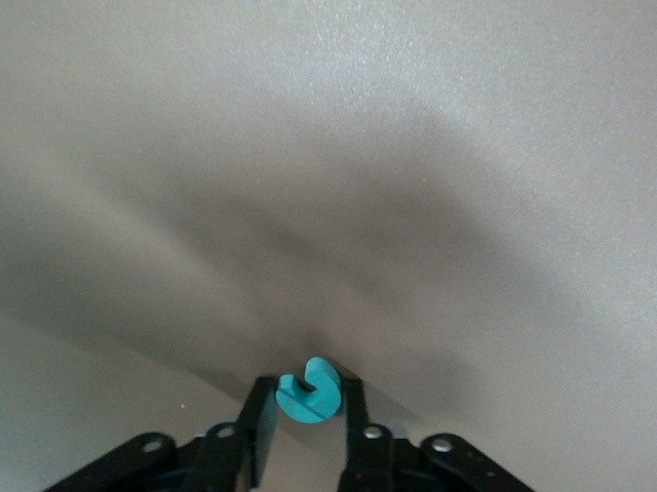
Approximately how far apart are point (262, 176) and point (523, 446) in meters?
0.14

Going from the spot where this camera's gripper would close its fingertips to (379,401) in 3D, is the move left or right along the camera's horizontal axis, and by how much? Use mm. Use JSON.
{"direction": "right", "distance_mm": 29}

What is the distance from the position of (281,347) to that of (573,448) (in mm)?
122

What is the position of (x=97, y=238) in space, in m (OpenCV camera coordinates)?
(-0.086, -0.004, 0.144)

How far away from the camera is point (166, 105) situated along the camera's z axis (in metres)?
0.13

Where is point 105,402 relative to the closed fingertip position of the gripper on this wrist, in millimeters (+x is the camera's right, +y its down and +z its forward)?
(-85, 2, 1)

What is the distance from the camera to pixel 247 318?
5.87 inches

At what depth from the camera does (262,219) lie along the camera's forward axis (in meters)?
0.14

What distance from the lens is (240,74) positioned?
0.12 meters

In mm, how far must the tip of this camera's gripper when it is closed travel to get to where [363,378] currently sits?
28

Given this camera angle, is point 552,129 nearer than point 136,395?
Yes

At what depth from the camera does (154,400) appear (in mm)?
163

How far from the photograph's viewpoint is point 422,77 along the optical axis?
121 millimetres

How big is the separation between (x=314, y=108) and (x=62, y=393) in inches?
6.14

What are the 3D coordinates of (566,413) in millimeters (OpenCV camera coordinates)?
(90, 63, 151)

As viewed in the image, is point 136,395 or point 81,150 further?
point 136,395

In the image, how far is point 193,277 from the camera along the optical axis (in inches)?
5.74

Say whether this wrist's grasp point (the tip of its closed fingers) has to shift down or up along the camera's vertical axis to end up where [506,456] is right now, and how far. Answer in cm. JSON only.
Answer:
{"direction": "down", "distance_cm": 2.1}

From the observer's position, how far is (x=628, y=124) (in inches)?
4.74

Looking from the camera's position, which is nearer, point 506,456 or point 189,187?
point 189,187

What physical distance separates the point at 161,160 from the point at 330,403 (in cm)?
10.5

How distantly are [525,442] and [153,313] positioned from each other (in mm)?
154

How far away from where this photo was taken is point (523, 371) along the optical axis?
14.7 centimetres

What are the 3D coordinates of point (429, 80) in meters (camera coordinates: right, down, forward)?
(0.030, -0.052, 0.121)

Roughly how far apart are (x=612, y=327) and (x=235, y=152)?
145 millimetres
